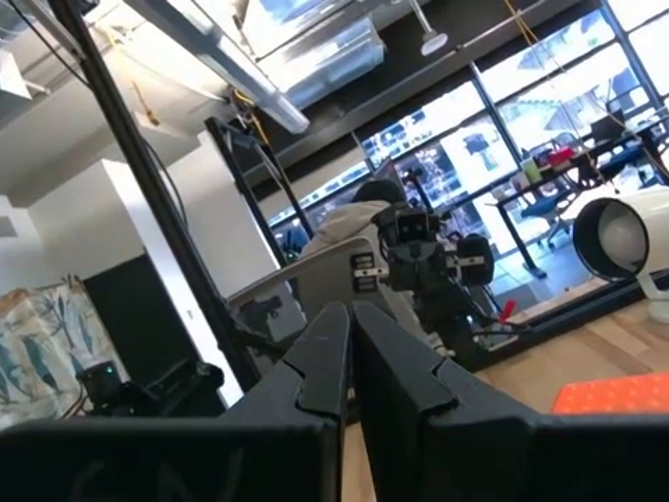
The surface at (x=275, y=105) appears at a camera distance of 3.6 meters.
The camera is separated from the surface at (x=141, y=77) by 3.1 meters.
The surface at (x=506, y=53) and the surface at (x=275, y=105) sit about 2.2 meters from each other.
